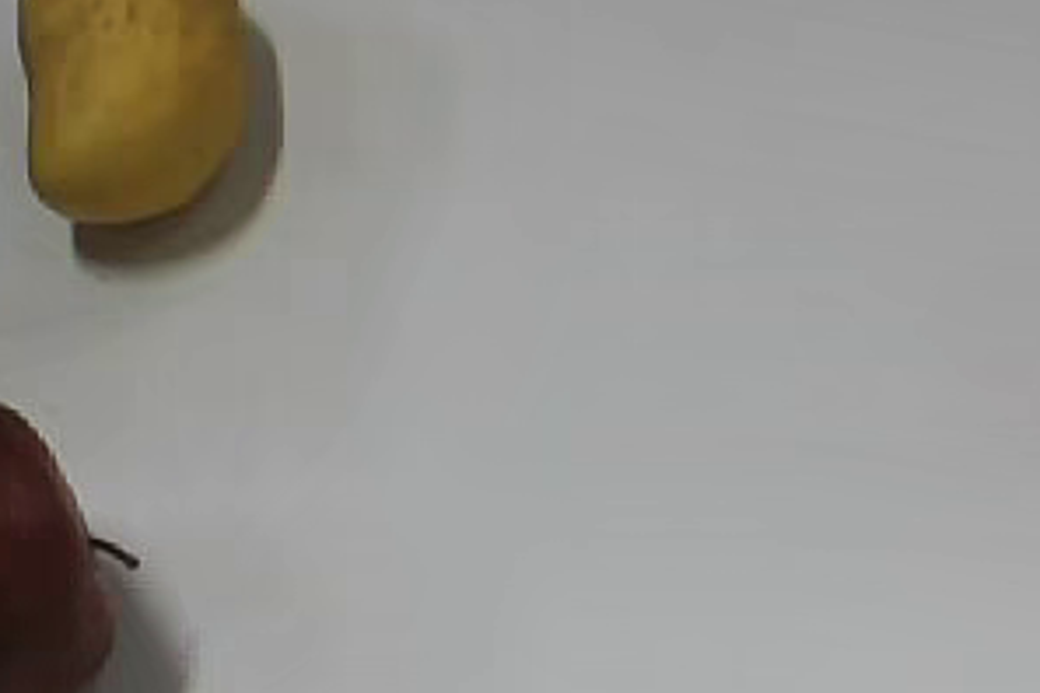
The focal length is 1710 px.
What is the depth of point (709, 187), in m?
0.490
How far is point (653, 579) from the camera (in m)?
0.406
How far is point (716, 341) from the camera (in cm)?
45.4
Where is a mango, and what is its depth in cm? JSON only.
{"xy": [134, 61], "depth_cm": 44.7}
